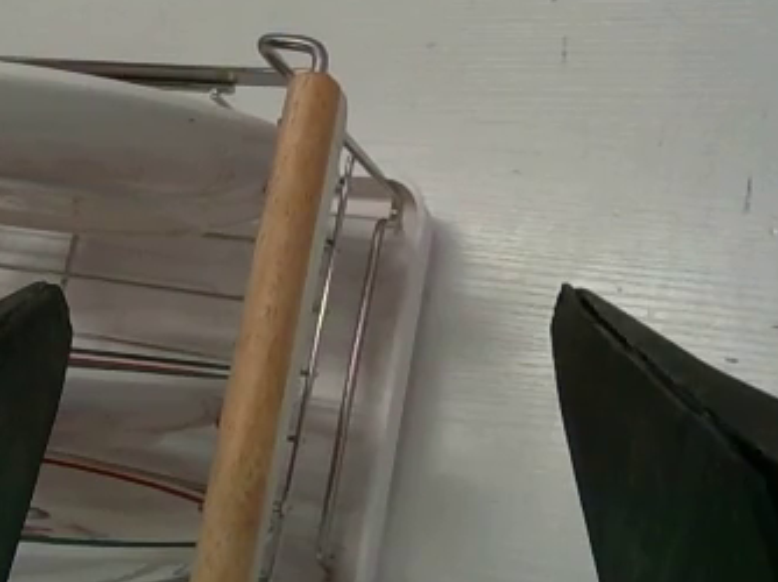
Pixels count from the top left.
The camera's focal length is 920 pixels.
If the photo were rotated 180 degrees, which side would the wooden handle end up on, right or left?
Right
Swinging the camera right or left: which one points it more at the wooden handle?
Left
